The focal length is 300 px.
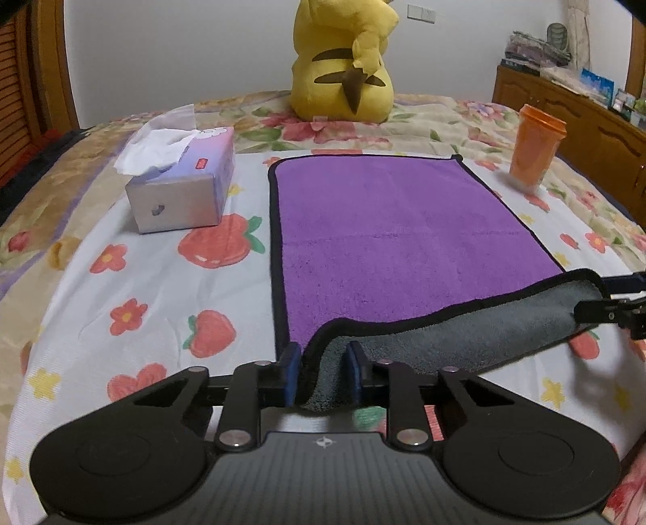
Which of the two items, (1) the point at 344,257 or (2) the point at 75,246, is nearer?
(1) the point at 344,257

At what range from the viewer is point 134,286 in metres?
0.21

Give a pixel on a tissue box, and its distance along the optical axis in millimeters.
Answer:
(182, 182), 235 millimeters

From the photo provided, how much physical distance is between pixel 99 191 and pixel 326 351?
434 millimetres

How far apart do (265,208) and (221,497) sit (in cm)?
28.1

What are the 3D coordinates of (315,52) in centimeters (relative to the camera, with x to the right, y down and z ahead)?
(-2.4, -49.2, 51.4)

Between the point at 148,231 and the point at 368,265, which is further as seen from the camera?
the point at 148,231

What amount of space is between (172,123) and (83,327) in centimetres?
24.7

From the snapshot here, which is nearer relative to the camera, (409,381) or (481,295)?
(409,381)

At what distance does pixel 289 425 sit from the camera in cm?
14.7

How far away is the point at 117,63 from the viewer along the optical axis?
3.199 ft

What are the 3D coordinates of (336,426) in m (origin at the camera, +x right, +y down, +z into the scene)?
(0.005, 0.079, 0.149)

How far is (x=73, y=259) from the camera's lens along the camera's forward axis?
0.22 meters

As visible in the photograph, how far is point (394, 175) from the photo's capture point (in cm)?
36.1

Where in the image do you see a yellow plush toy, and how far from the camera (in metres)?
(343,61), 0.502 metres

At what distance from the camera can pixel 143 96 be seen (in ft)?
3.84

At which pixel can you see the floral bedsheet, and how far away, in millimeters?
(121, 283), 210 millimeters

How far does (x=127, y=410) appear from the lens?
0.06 metres

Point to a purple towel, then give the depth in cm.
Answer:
(404, 226), 27.9 cm

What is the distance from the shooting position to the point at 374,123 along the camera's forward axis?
57.4 cm

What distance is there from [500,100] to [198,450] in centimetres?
215.9

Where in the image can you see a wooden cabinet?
(573, 121)
